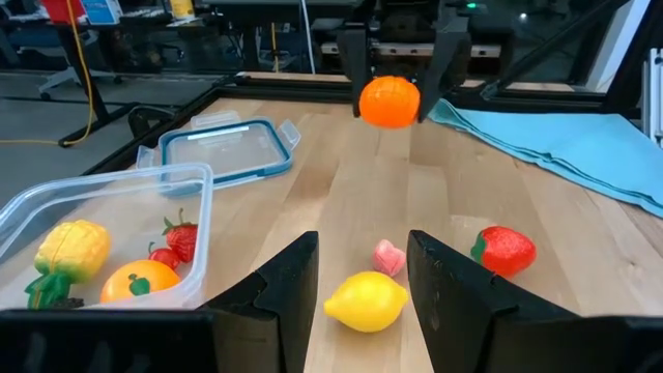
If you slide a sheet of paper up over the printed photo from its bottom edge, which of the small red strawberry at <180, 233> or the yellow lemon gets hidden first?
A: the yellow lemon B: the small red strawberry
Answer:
A
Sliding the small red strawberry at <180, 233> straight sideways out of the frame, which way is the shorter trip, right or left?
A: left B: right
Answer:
A
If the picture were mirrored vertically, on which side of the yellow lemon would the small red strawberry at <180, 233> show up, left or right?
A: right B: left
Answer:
B
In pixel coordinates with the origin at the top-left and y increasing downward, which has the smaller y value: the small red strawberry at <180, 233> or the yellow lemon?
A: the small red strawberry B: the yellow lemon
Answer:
A
